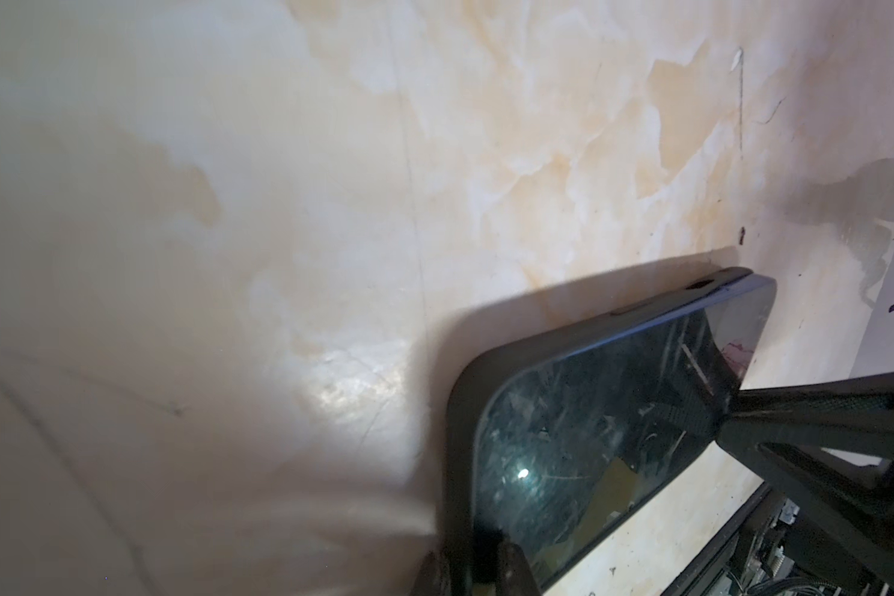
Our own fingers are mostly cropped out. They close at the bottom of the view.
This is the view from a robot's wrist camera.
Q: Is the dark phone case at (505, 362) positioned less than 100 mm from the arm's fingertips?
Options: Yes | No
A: Yes
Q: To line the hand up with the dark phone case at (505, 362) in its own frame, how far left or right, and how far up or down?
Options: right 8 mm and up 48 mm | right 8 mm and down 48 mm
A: right 8 mm and up 48 mm
